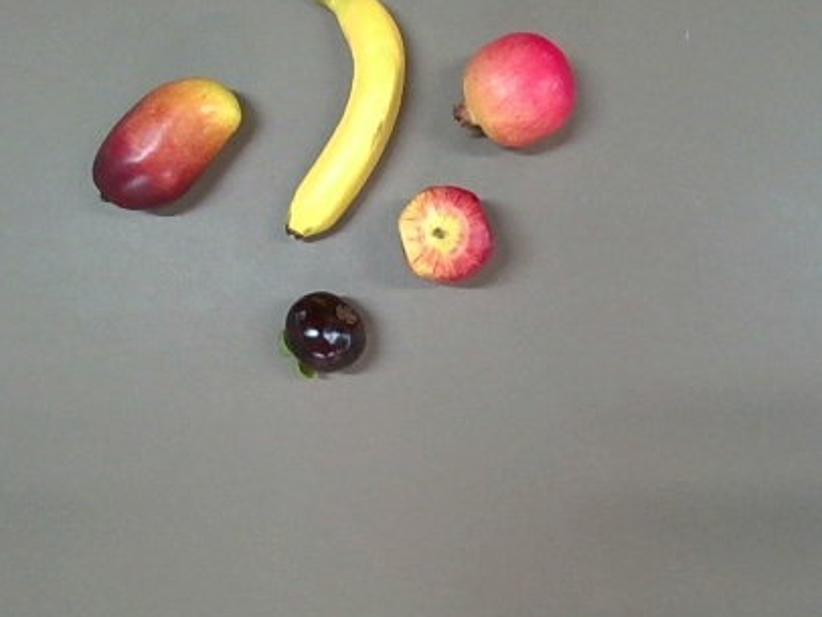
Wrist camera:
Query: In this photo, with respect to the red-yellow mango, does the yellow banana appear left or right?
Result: right
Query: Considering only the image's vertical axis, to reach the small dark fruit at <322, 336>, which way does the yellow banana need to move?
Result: down
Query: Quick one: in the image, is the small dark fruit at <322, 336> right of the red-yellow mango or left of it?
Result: right
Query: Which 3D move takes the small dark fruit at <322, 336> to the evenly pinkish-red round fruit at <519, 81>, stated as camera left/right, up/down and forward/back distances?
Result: right 0.141 m, up 0.168 m, back 0.046 m
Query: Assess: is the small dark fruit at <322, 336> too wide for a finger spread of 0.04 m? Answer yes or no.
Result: yes
